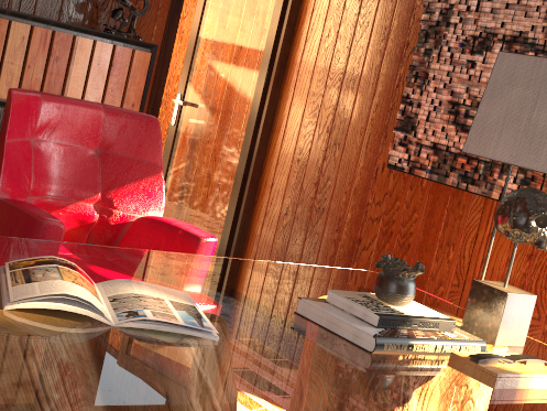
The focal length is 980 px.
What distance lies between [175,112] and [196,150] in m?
0.28

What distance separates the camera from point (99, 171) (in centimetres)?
330

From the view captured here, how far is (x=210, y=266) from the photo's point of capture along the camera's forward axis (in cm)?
266

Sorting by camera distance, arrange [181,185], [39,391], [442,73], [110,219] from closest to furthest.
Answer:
[39,391], [110,219], [442,73], [181,185]

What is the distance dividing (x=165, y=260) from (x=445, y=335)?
760 mm

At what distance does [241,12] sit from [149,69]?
1134 millimetres

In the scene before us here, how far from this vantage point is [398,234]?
14.0 ft

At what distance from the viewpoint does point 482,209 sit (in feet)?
12.9

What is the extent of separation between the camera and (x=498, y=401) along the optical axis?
6.55 feet

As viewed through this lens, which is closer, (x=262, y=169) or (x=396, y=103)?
(x=396, y=103)

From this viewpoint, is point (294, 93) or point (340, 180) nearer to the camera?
point (340, 180)

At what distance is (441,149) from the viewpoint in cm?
404

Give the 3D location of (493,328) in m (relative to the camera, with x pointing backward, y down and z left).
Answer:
(-2.52, 0.31, -0.56)

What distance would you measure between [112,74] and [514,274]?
1.83 meters

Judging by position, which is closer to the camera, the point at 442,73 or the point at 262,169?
the point at 442,73

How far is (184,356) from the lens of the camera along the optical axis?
179 centimetres

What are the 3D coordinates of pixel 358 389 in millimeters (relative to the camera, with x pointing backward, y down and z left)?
(-1850, 344, -158)

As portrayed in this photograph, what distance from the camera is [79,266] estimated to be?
230 cm

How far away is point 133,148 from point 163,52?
4.55 feet

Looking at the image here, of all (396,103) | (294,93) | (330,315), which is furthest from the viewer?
(294,93)

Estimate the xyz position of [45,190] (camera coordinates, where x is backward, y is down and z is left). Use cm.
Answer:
(-321, -5, 75)

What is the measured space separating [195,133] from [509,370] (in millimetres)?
3477

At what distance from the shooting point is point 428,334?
2.28 meters
